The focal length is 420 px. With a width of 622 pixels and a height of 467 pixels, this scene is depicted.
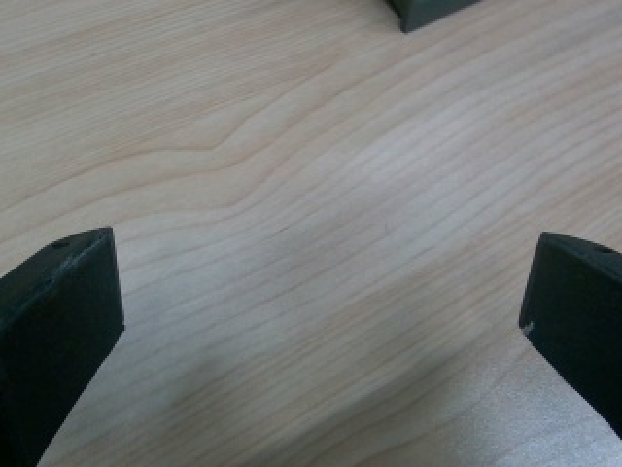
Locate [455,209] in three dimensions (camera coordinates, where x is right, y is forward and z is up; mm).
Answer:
(47, 141, 8)

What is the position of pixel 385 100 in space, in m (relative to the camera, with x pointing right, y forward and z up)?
(0.028, 0.161, 0.050)

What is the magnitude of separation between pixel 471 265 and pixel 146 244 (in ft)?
0.336

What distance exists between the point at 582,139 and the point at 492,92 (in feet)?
0.113

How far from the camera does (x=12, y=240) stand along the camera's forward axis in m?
0.134

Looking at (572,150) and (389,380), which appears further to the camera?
(572,150)

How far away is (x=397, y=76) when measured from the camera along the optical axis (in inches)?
6.54

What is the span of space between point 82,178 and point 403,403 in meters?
0.128

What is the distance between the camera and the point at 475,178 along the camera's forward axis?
146 mm

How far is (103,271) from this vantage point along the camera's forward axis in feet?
0.257

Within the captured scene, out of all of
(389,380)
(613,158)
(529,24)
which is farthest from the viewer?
(529,24)

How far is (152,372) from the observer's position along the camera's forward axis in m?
0.117

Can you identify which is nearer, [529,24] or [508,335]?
[508,335]

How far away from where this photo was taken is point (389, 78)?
166 millimetres

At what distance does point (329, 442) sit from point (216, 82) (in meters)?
0.134

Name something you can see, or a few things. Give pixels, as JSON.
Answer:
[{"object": "wire basket", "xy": [428, 8]}]

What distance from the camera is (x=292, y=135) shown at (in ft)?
0.504

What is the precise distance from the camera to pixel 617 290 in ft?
0.236
